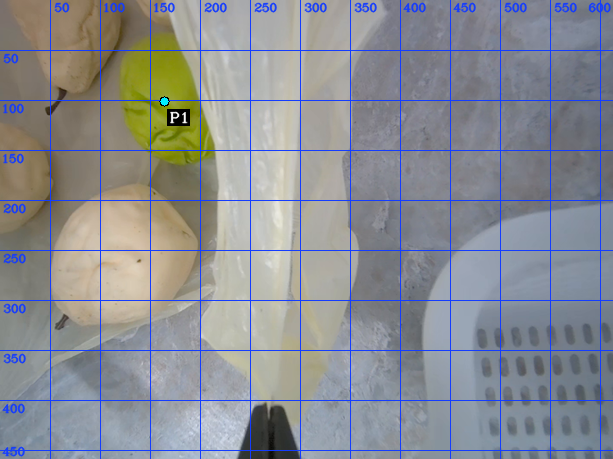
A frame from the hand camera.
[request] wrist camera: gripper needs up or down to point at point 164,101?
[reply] Up.
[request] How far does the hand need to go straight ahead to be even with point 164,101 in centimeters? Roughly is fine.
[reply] ~12 cm.
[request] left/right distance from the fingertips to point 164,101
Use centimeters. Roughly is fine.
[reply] 6 cm left.
